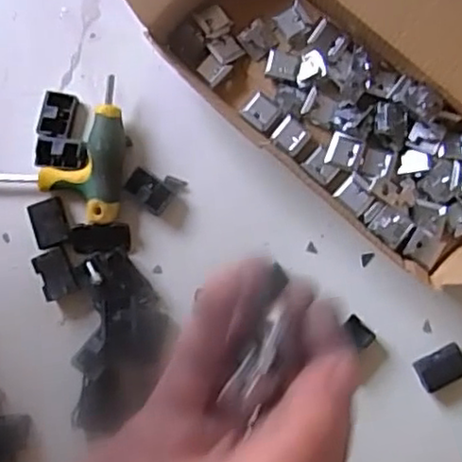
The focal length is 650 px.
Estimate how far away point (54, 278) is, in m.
0.374
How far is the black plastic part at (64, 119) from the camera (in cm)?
39.9
